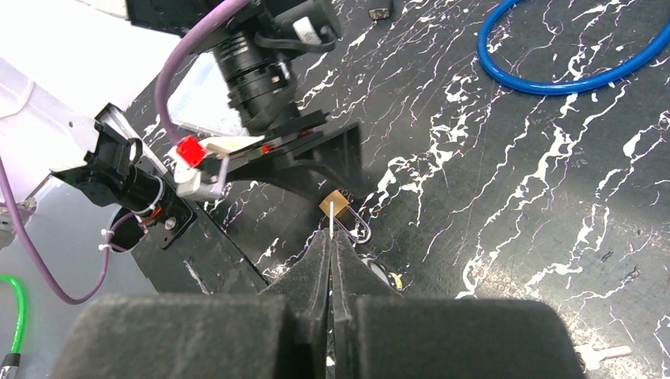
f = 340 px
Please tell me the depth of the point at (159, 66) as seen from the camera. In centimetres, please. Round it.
74 cm
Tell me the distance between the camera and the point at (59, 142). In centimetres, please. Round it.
38 cm
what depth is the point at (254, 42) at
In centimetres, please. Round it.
29 cm
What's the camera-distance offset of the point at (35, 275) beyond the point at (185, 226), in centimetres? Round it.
9 cm
